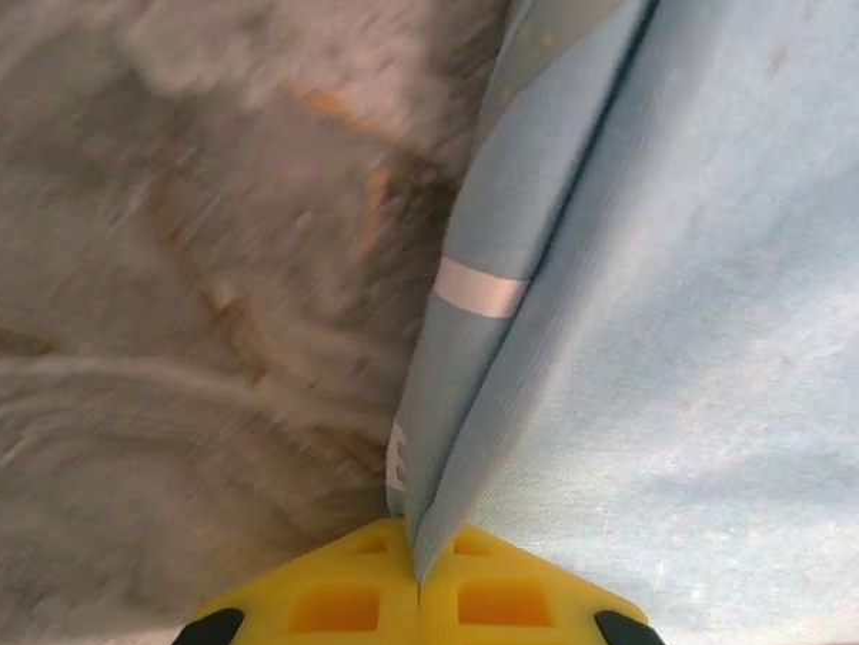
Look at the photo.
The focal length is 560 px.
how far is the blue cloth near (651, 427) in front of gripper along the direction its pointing Something like 1.4 cm.
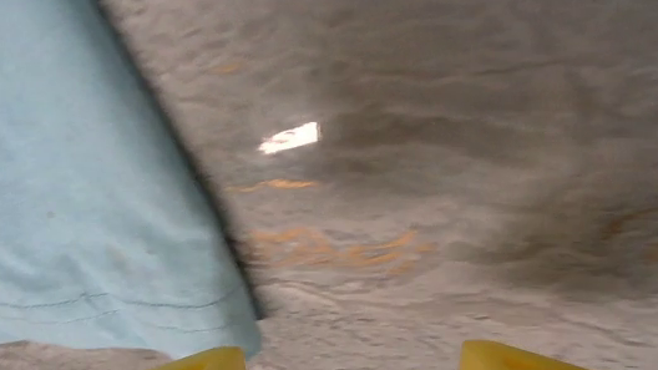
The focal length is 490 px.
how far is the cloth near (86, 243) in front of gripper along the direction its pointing Something like 4.6 cm.
